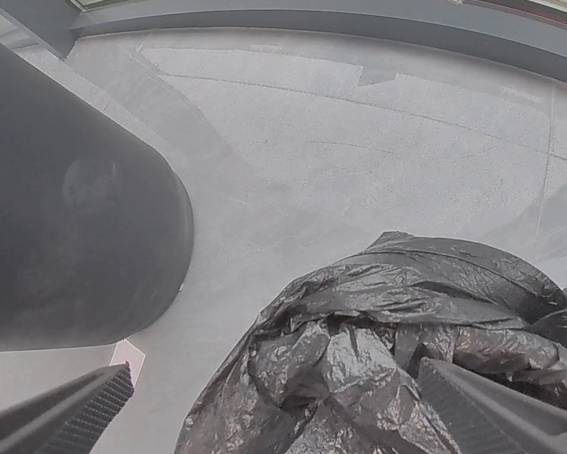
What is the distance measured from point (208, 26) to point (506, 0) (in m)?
0.55

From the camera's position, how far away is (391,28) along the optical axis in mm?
397

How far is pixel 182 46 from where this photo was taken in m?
0.56

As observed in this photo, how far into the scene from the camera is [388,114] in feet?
1.28

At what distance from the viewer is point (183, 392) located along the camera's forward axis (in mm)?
392

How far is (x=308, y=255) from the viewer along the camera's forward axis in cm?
38.2

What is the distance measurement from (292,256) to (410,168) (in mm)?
184

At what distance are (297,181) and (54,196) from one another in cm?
28.9

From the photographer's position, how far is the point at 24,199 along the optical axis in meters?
0.19

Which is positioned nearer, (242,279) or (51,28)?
(242,279)

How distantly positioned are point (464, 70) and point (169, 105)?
0.50 m

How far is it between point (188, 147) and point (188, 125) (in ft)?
0.14

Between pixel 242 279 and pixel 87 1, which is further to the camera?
pixel 87 1

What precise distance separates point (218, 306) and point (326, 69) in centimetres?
38.6

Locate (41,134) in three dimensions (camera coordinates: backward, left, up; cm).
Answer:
(-20.1, 19.7, 7.3)

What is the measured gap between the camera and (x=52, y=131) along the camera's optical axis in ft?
0.70

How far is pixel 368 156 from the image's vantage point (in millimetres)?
385

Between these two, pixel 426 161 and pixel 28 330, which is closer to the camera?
pixel 28 330

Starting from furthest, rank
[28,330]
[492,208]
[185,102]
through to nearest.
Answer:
[185,102] > [492,208] > [28,330]

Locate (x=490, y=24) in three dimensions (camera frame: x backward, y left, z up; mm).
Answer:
(-328, -293, 276)

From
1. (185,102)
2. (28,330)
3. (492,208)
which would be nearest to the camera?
(28,330)

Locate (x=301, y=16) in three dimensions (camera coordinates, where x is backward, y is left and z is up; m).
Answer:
(-0.447, -0.033, 0.350)

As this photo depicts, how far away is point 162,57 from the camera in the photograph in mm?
573
